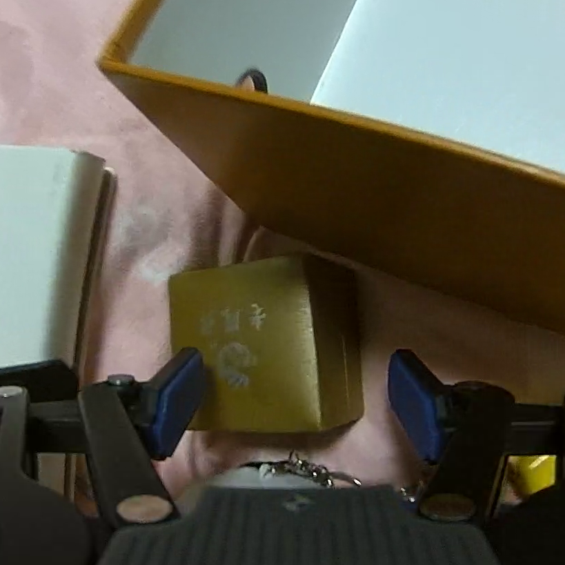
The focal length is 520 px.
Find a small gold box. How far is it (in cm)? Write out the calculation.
Pixel: (264, 345)
Opposite edges: (262, 259), (270, 434)
Apparent size = √((270 − 262)² + (434 − 259)²) = 175 px
Physical size ≈ 5.2 cm
Depth = focal length × physical size / apparent size = 520 × 5.2 / 175 = 15.5 cm
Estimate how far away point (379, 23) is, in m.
0.228
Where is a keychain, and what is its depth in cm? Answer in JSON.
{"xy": [306, 466], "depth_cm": 17.1}
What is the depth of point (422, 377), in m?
0.110
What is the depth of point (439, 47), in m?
0.219
